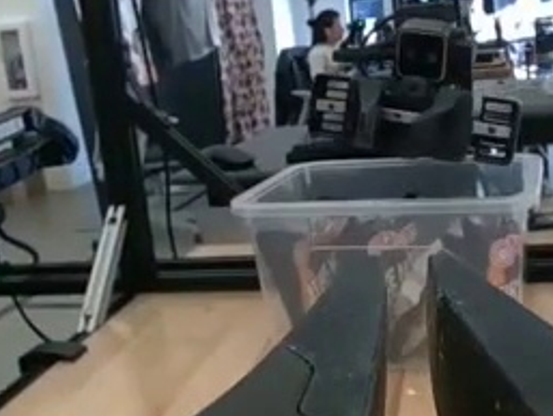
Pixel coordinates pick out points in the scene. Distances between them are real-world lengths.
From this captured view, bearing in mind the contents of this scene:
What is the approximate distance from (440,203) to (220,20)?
5.066 metres

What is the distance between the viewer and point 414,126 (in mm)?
547

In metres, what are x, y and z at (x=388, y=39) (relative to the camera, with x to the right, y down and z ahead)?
(0.104, -0.155, 0.631)

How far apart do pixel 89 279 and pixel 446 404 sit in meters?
0.752

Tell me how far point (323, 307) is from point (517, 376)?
25 mm

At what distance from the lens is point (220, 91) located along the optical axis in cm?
497.7

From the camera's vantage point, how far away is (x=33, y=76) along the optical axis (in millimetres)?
5777

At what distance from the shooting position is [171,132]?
31.98 inches

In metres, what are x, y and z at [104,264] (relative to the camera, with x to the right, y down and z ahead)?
(-0.192, 0.062, 0.823)

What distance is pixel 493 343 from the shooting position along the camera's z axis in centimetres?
7.6

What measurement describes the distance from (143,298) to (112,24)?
1.042 ft

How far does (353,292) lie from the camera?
92 mm

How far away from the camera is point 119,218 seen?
845 millimetres

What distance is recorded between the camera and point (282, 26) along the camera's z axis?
5.812 m

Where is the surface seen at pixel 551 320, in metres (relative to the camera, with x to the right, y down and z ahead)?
(0.265, 0.107, 0.655)

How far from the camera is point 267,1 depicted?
19.062 feet

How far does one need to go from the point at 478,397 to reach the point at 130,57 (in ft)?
2.736

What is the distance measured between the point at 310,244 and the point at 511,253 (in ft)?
0.526
